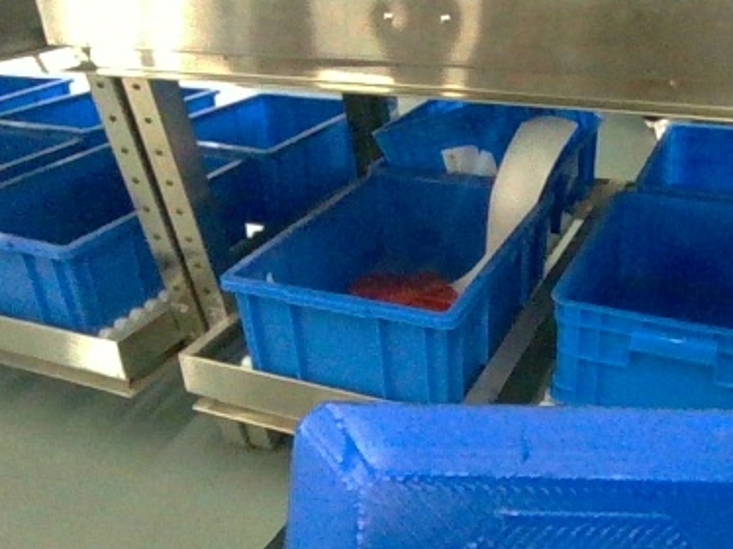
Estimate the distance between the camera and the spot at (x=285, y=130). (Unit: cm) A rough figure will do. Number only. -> 214
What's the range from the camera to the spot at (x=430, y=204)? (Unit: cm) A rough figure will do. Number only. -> 147
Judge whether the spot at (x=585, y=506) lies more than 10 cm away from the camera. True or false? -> False
